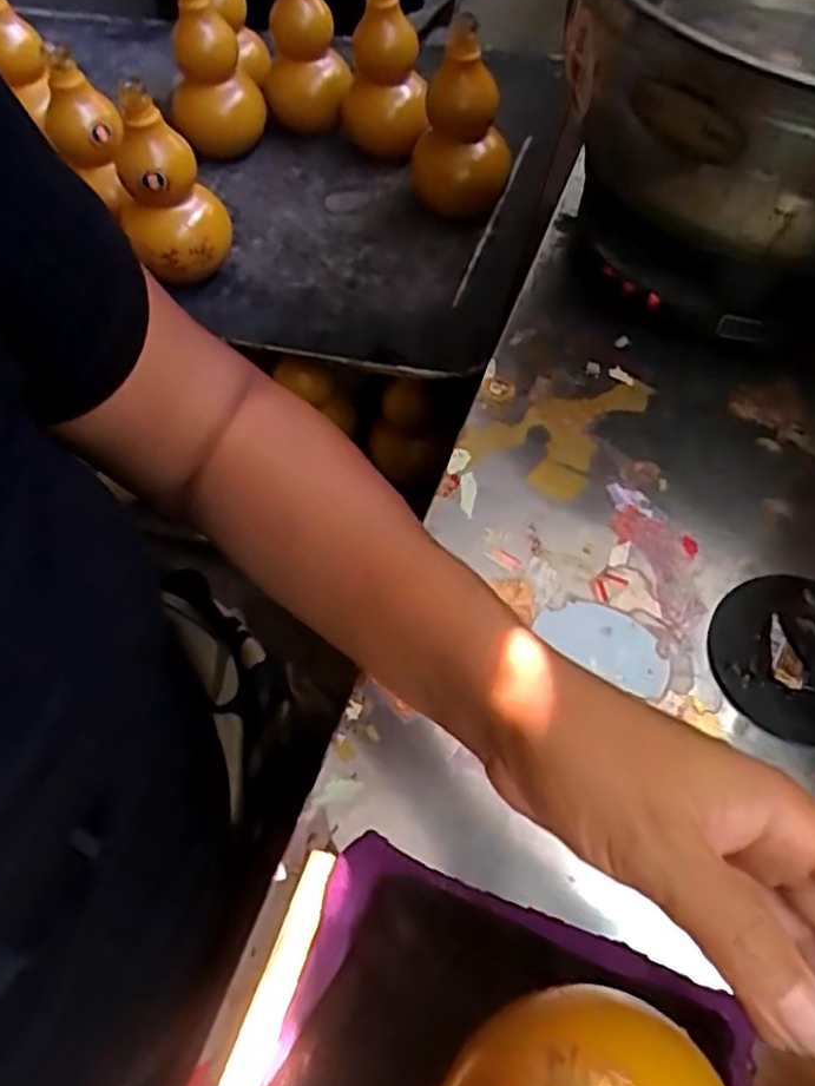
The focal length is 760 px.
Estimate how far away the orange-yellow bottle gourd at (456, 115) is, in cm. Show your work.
Opposite edges: (475, 20), (431, 211)
Physical size ~ 19.0 cm
Size in pixels = sqrt((475 - 431)**2 + (211 - 20)**2) = 196 px
Distance = focal length * physical size / size in pixels = 760 * 19.0 / 196 = 73.7 cm
